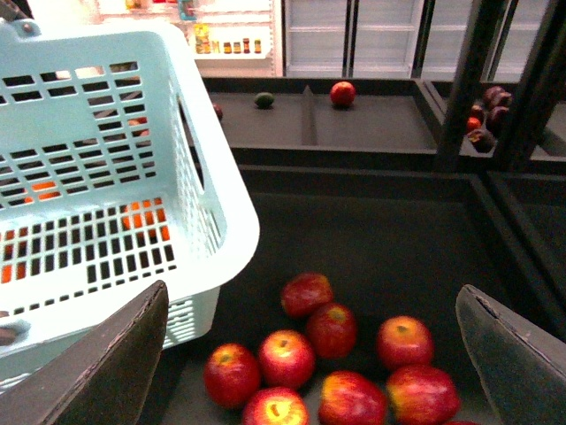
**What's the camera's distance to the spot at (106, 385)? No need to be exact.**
Looks like 7 cm.

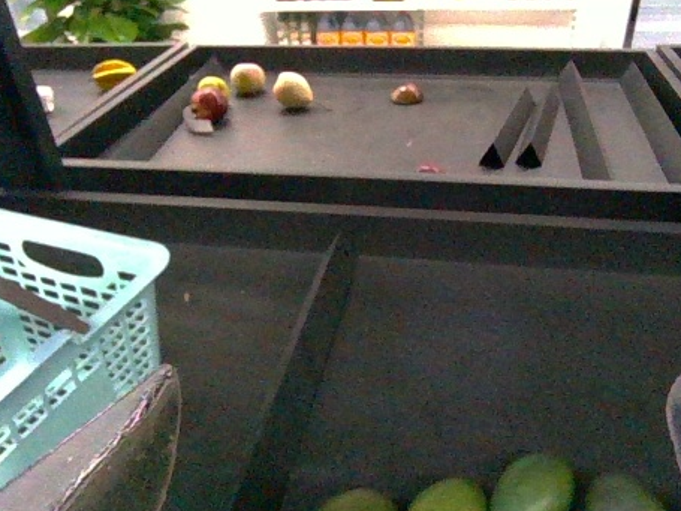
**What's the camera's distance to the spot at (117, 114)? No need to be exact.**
Looks like 124 cm.

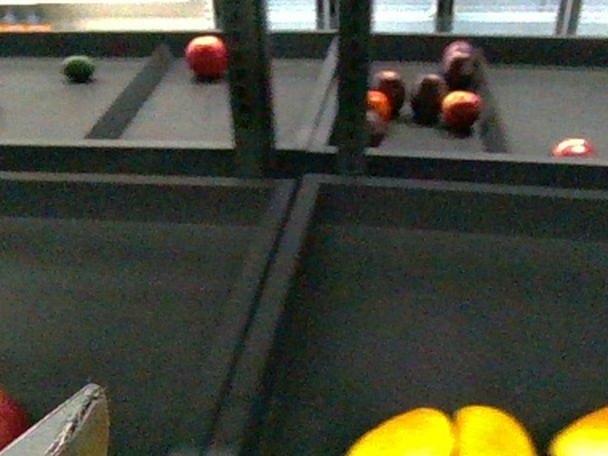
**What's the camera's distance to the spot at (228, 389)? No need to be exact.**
Looks like 55 cm.

